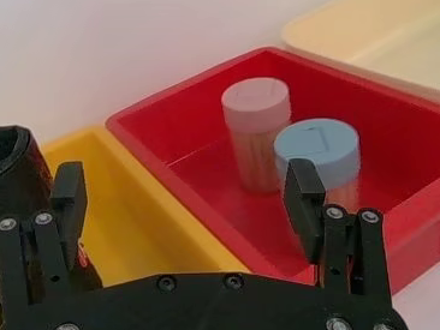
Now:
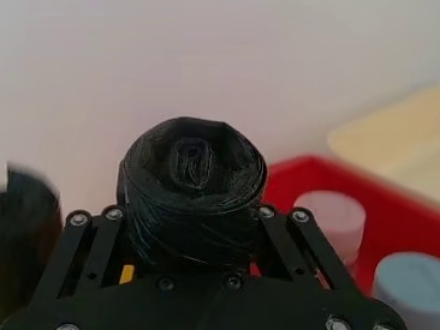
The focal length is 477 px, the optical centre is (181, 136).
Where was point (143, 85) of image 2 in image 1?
[92, 6]
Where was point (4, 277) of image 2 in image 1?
out of view
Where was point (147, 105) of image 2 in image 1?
[100, 24]
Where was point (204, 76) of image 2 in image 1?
out of view
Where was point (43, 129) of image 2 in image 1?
[5, 59]
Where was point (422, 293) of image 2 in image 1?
[311, 149]
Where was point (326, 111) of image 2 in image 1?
[300, 4]
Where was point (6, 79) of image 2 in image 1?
out of view
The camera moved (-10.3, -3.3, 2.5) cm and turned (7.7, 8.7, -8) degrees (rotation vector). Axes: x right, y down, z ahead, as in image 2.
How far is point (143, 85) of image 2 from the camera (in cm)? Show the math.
Same point in image 1: (92, 6)
Lens distortion: small
With the camera's turn undone = (92, 6) rotated by (-7.7, -8.7, 8) degrees = (33, 53)
Parallax in x = 33 − 143 = -110 px
Pixels from centre = 33 − 181 = -148 px
Depth = (focal length × move right − pixels from centre × move ahead) ÷ parallax = (477 × (-10.3) − (-148) × 2.5) ÷ (-110) = (-4913.1 − (-370)) ÷ (-110) = -4543.1 ÷ (-110) = 41.3 cm
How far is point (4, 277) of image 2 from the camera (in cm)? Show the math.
Same point in image 1: out of view, so can't triangulate
Depth ≈ 18.8 cm
